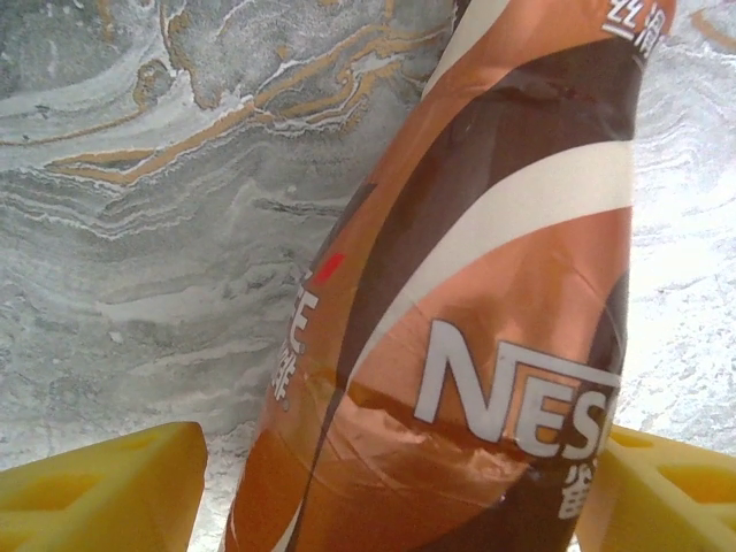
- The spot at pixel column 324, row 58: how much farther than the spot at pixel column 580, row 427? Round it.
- 4 cm
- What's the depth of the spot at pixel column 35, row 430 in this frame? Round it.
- 11 cm
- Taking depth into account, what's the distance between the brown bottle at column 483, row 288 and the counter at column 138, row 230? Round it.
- 8 cm
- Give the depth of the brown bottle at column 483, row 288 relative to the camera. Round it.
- 6 cm
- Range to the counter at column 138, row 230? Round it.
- 10 cm
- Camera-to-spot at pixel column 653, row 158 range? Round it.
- 11 cm
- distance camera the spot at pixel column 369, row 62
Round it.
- 10 cm
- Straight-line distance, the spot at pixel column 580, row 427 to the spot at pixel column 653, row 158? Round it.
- 8 cm
